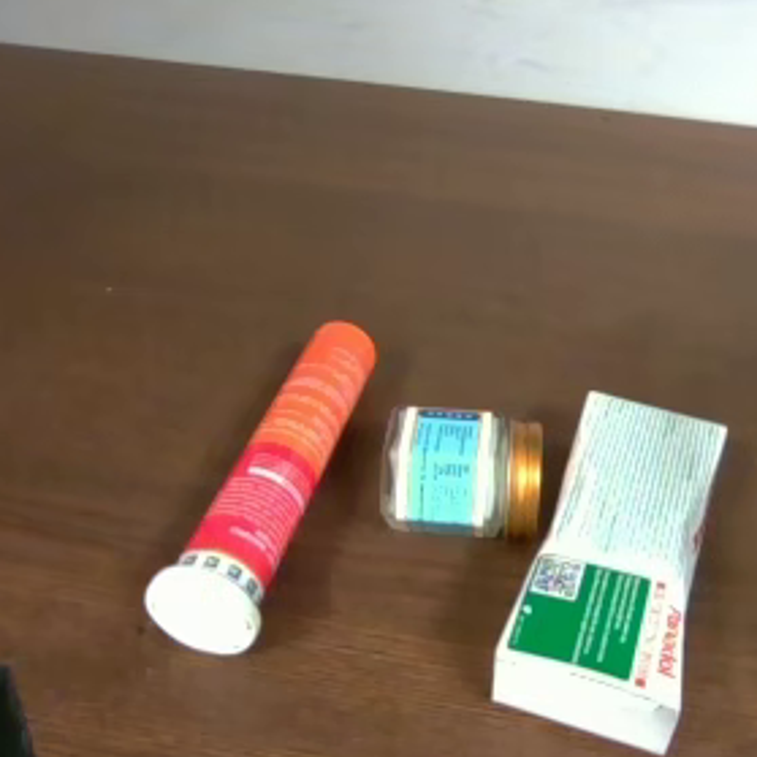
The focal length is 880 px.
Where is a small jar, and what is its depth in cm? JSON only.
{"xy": [457, 451], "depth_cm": 28.4}
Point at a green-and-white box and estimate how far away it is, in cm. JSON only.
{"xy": [590, 649], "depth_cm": 24.2}
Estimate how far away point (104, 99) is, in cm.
56.3
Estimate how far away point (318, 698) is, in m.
0.259
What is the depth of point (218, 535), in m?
0.263
